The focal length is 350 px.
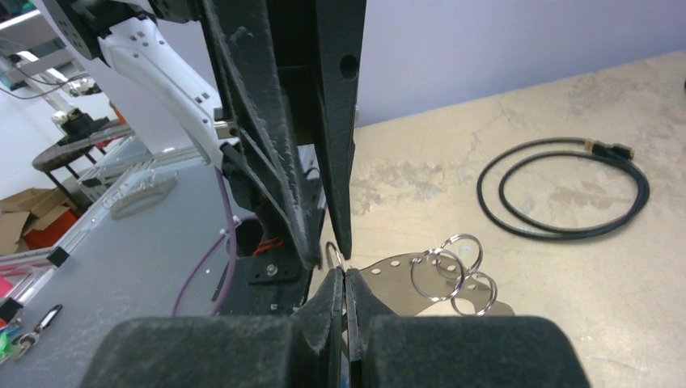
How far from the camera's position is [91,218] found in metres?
0.73

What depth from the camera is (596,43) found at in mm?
565

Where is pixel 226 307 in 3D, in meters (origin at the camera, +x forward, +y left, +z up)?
(0.420, 0.147, -0.131)

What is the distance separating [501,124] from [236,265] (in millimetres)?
439

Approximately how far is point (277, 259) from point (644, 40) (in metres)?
0.66

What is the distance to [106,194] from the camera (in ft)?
2.65

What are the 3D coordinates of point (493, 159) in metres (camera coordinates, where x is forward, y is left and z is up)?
(0.483, -0.198, 0.054)

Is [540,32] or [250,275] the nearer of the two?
[250,275]

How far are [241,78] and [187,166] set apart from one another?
72.9 centimetres

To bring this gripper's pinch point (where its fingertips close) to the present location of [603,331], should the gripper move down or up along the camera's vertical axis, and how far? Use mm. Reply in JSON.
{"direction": "down", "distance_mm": 81}

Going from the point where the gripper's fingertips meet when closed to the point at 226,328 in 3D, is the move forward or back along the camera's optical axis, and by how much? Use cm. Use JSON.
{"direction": "back", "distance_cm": 11.4}

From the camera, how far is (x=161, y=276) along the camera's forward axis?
51.0 cm

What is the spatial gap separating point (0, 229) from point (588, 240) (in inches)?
100.02

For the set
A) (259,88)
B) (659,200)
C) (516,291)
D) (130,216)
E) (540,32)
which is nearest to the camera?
(259,88)

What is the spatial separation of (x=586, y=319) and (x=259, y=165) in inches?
11.52

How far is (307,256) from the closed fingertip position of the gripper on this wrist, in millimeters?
16

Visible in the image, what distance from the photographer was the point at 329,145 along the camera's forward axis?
14.2 cm

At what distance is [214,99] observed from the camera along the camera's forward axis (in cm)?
41.2

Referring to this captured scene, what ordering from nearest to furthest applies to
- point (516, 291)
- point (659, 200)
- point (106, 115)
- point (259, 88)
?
point (259, 88)
point (516, 291)
point (659, 200)
point (106, 115)

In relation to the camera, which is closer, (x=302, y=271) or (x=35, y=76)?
(x=302, y=271)

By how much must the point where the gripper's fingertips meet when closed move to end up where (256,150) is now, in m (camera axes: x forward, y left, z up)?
(0.025, 0.044, 0.050)

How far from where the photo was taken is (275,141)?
0.14 m

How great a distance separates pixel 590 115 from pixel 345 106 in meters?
0.49

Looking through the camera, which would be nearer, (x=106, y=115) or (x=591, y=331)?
(x=591, y=331)

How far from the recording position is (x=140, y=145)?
1.15 m

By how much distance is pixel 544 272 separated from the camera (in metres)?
0.33

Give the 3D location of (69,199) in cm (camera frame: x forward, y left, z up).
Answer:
(202.7, 163.2, -0.3)
